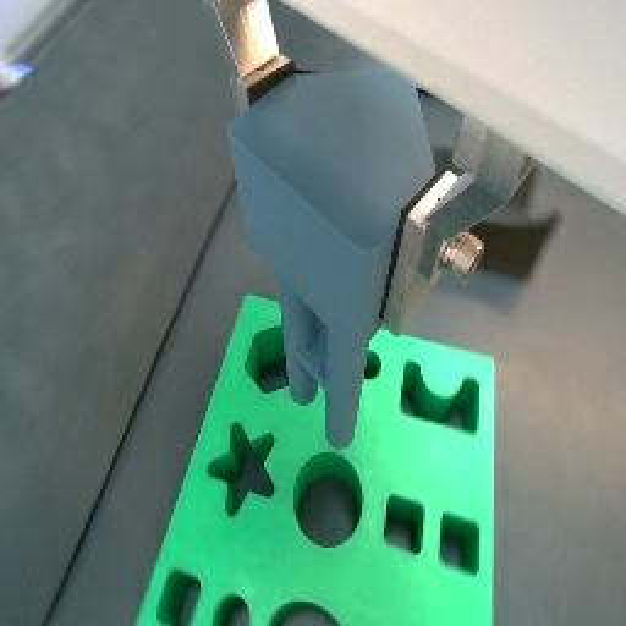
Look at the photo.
How far off is the point at (179, 416) from whoever took this picture?
~37.8 centimeters
Distance of the point at (243, 262) from the lens?
~45.5 centimeters
Quick one: the point at (316, 358) nearer the lens than the point at (96, 426)? Return a boolean.
true
I'd like the distance from the camera to the point at (69, 187).
~35.5 centimeters
distance camera the point at (397, 213)
~12.6 centimeters
What's the camera's distance to the point at (622, 294)?
~40.1 centimeters
Please give distance of the point at (179, 416) from the point at (397, 213).
~31.3 centimeters
